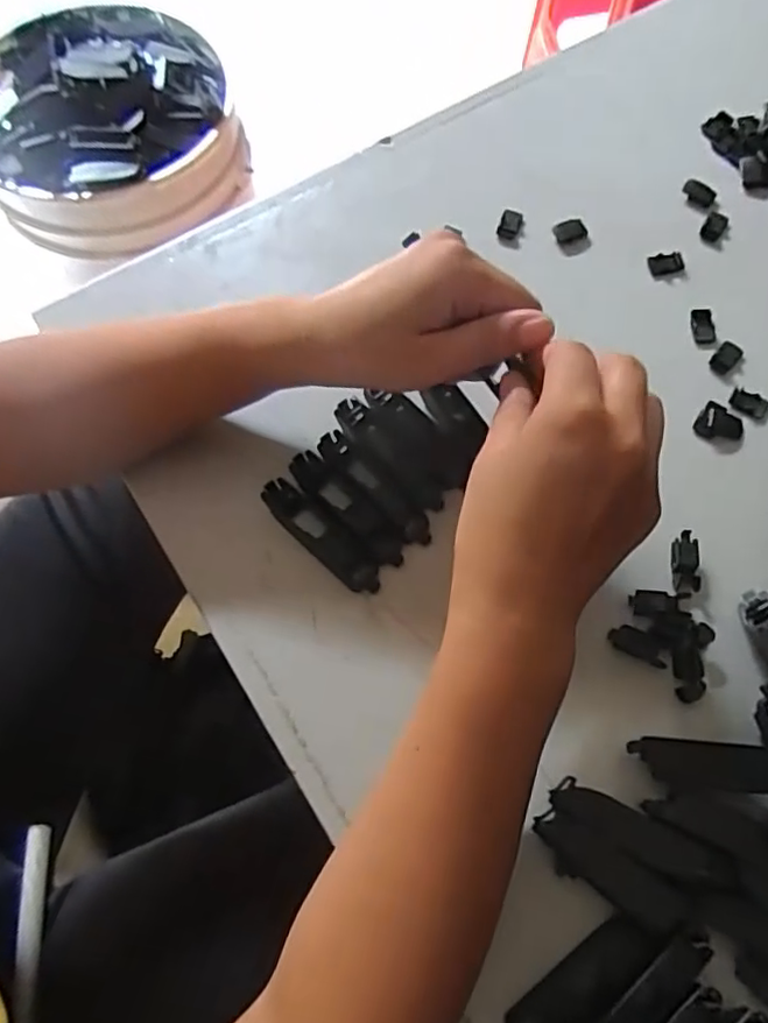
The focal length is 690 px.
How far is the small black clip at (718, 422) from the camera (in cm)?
37.3
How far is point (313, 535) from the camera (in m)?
0.341
